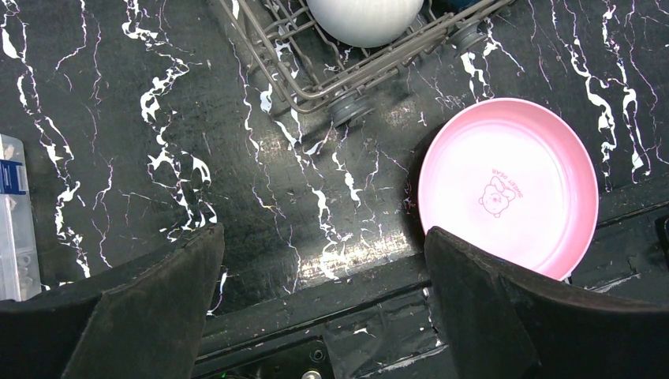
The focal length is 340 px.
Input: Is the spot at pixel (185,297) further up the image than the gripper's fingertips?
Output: No.
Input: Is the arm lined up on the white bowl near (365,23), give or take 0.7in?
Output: No
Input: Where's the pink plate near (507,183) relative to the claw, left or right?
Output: Right for the pink plate.
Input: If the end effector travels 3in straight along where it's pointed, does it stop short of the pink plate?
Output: Yes
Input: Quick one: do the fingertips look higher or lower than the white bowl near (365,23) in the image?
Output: The fingertips are lower in the image.
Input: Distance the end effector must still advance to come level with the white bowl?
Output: 8.8in along the approach axis.
